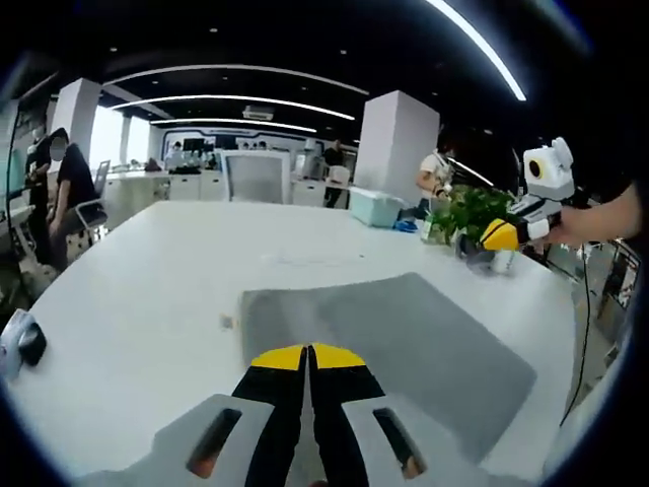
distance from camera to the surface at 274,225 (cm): 66.0
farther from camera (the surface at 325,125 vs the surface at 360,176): surface at 325,125
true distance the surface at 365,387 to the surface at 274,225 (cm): 62.5
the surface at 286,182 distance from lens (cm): 109.0
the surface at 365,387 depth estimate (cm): 6.4
